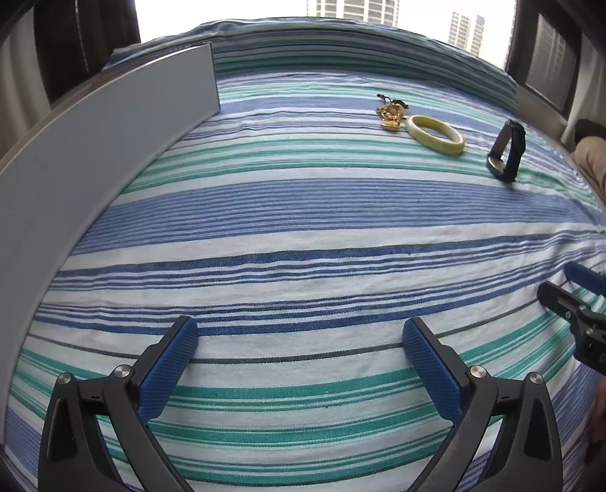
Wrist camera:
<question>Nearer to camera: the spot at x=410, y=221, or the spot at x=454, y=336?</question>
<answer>spot at x=454, y=336</answer>
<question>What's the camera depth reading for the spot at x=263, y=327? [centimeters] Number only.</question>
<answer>10.9</answer>
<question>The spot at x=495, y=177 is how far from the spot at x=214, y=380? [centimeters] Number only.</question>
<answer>30.9</answer>
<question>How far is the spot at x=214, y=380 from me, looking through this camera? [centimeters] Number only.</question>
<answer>9.2</answer>
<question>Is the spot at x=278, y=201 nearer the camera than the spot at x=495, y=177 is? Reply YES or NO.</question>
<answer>YES.</answer>
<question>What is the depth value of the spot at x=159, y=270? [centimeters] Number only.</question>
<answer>12.6</answer>
